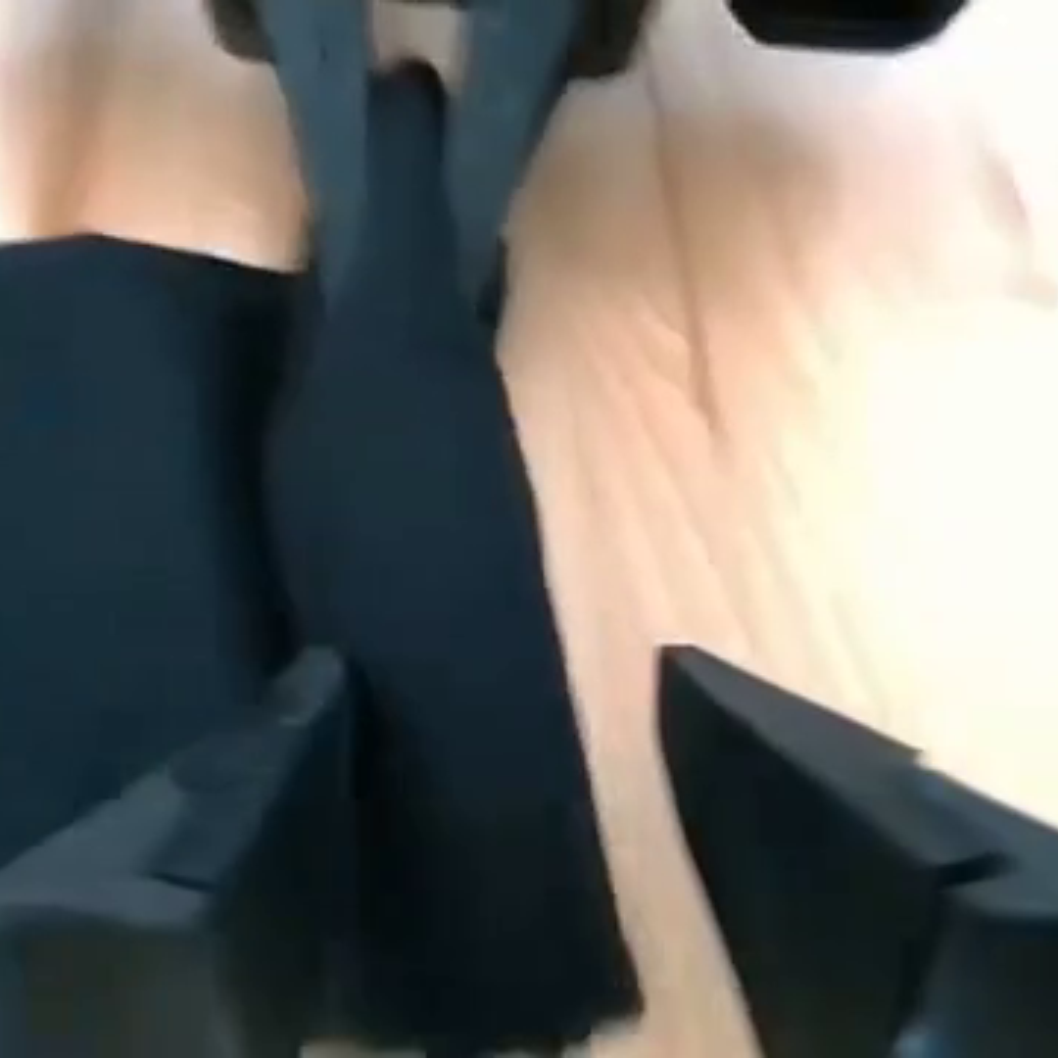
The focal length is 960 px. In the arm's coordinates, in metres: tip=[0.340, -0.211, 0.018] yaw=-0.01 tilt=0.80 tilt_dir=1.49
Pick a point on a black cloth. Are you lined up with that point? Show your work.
Black cloth: pixel (492, 971)
Going straight down, the gripper lands at: (466, 765)
Gap right in the picture ~ 0.004 m
Gap up in the picture ~ -0.027 m
Picture right, in the arm's axes = (cos(yaw), sin(yaw)) = (cos(-0.01), sin(-0.01)) = (1.000, -0.010)
Picture up, in the arm's axes = (-sin(yaw), cos(yaw)) = (0.010, 1.000)
Move = gap right * picture right + gap up * picture up = 0.004 * (1.000, -0.010) + (-0.027) * (0.010, 1.000) = (0.004, -0.027) m
New position = tip + move = (0.340, -0.211) + (0.004, -0.027) = (0.344, -0.238) m
Distance to move = sqrt(0.004**2 + (-0.027)**2) = 0.027 m
Lined up (within 0.02 m)? 0.027 >= 0.02, so no
